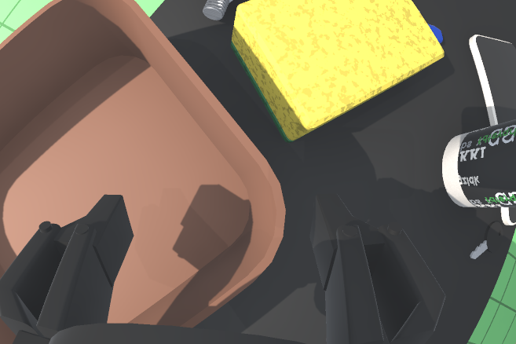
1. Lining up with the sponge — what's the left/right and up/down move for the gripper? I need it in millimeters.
right: 48, then up: 57
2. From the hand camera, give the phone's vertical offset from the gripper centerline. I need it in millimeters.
up: 34
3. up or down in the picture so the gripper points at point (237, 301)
down
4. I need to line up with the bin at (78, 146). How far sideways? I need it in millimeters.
left: 77
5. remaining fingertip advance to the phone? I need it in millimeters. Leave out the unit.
92
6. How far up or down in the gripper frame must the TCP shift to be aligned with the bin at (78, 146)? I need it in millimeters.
up: 10
